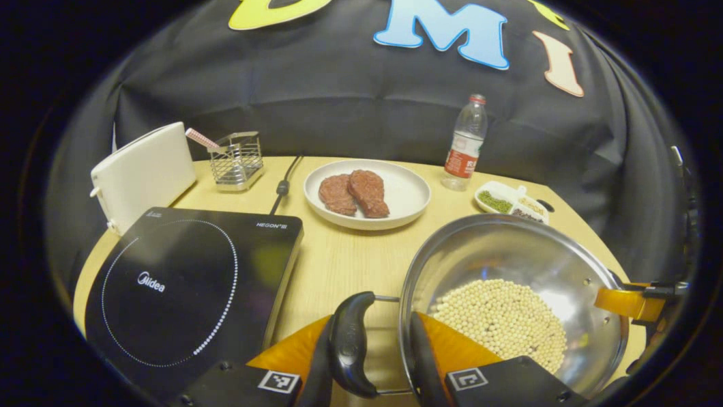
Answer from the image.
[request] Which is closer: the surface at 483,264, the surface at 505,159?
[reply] surface at 483,264
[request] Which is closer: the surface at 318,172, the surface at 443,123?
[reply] surface at 318,172
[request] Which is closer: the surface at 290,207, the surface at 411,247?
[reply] surface at 411,247
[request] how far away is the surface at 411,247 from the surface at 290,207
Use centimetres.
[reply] 21.2
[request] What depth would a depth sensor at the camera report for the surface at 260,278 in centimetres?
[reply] 16.5
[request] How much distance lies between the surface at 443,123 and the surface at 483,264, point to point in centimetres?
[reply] 44.0
